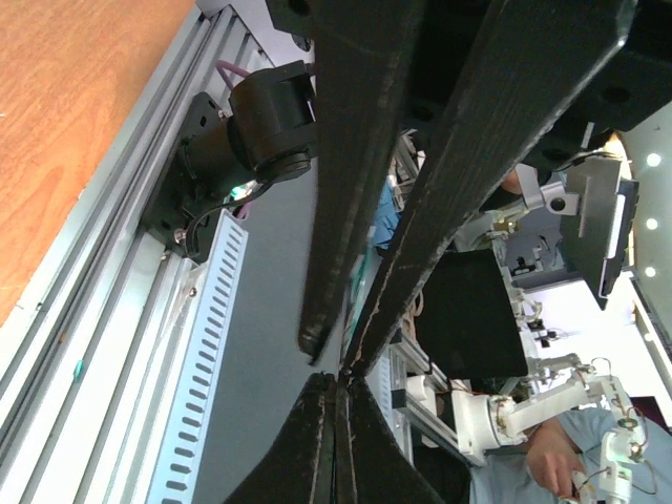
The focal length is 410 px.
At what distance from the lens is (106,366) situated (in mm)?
279

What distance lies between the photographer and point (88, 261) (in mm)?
293

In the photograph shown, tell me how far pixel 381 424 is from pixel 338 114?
0.177 feet

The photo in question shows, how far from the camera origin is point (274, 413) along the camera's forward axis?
1.359 ft

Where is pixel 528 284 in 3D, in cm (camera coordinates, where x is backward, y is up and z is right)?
(-339.3, -29.1, 162.5)

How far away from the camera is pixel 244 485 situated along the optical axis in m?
0.053

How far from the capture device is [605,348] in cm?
326.8

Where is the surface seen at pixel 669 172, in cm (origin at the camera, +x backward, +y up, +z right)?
(-304.8, 57.0, 252.0)

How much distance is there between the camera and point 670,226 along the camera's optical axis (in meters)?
3.100

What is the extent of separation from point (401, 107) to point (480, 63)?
0.014m

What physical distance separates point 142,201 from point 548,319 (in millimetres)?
3750

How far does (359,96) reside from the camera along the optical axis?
0.235 feet

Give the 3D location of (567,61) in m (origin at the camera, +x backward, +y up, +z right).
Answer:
(-0.064, 0.030, 0.037)

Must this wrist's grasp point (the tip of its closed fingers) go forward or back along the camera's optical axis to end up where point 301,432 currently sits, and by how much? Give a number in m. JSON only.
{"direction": "back", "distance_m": 0.030}

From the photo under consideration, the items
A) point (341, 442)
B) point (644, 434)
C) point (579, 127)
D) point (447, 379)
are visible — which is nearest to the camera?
point (341, 442)

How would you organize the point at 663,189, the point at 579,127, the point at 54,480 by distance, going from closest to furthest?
the point at 579,127, the point at 54,480, the point at 663,189

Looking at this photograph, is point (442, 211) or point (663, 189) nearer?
point (442, 211)

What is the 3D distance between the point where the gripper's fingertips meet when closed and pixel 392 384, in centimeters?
62.5

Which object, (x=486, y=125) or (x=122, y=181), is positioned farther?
(x=122, y=181)

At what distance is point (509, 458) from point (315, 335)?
3.191 feet

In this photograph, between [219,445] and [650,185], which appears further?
[650,185]

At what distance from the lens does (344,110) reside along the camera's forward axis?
0.239ft

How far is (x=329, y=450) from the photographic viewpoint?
0.064 metres

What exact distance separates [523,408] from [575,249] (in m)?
0.368

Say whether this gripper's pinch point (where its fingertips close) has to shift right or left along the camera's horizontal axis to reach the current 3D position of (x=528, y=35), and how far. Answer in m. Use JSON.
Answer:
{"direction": "right", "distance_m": 0.030}

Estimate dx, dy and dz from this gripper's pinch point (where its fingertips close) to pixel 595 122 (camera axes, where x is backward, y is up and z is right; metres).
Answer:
(-0.014, 0.068, 0.070)

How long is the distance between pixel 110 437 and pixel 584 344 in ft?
12.607
